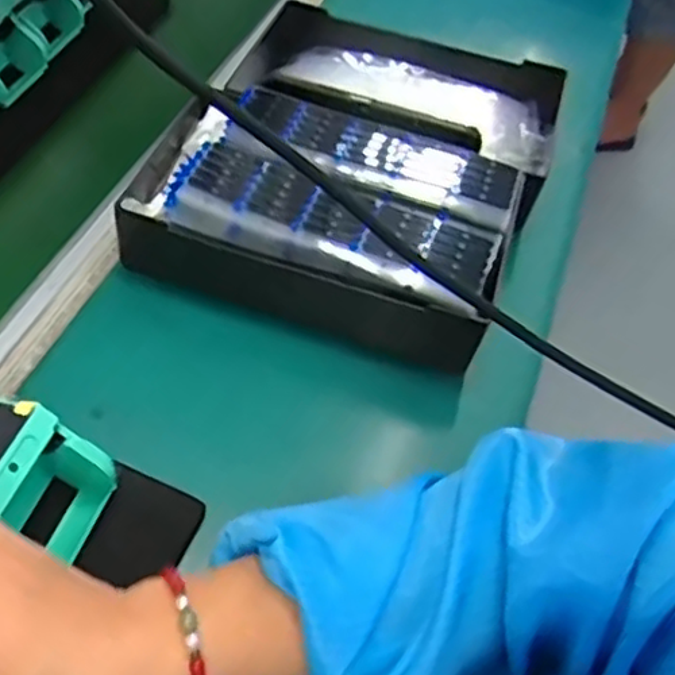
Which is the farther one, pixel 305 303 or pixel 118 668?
pixel 305 303

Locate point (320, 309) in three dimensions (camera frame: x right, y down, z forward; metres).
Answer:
(-0.012, -0.018, 0.529)

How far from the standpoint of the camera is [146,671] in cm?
29.5

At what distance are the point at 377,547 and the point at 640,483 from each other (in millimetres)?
108

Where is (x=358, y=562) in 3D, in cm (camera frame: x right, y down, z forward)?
(0.8, 9.6, 33.9)

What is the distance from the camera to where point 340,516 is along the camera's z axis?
35.8 cm

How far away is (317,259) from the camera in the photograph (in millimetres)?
502

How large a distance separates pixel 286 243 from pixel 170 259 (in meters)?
0.089

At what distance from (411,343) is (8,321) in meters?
0.269

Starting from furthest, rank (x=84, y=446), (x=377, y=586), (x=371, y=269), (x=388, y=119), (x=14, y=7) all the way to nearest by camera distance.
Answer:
(x=14, y=7), (x=388, y=119), (x=371, y=269), (x=84, y=446), (x=377, y=586)

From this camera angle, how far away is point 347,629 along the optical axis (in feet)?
1.049

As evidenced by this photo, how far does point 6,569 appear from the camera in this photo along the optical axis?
287mm

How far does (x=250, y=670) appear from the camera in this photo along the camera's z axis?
0.311 meters

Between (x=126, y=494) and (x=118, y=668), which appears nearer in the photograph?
(x=118, y=668)

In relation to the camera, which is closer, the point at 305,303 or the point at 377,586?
the point at 377,586

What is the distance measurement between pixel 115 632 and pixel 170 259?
0.294 m

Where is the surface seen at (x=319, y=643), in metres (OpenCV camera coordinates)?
(-0.008, 0.122, 0.316)

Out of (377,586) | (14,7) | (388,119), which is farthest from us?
(14,7)

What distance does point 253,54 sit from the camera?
2.409ft

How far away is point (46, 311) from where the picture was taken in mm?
522

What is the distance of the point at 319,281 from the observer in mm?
510

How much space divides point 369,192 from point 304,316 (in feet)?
0.302

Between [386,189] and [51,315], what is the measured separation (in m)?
0.239
